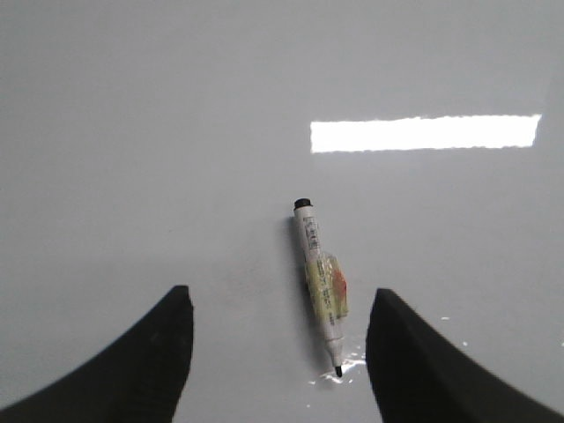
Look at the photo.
how far till the fingertips are even with the marker
Report lengths in cm. Round it. Number only.

18

Where is the marker left-right relative to the gripper fingers, and how far in cm? Round it. Number only. Count right as positive.

+3

